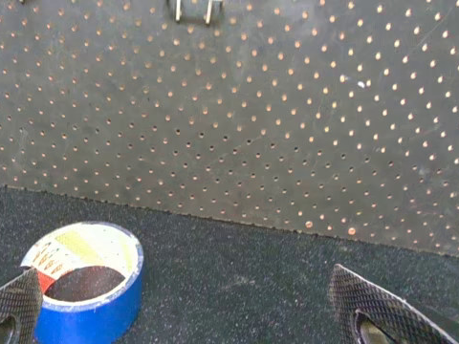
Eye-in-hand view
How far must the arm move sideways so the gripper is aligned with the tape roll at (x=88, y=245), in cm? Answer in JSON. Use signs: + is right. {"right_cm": -9.0}
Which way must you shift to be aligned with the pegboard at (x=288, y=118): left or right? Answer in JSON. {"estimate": "right"}
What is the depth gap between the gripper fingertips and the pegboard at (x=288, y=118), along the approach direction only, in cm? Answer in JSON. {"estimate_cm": 24.0}
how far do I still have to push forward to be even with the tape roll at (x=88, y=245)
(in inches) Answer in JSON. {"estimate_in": 5.6}
